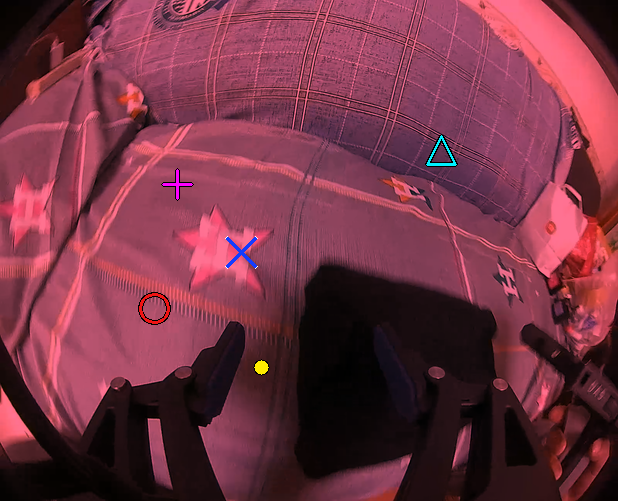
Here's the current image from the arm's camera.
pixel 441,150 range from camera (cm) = 37
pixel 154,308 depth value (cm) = 17
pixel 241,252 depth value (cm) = 22
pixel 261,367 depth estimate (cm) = 17
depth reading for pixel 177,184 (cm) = 24
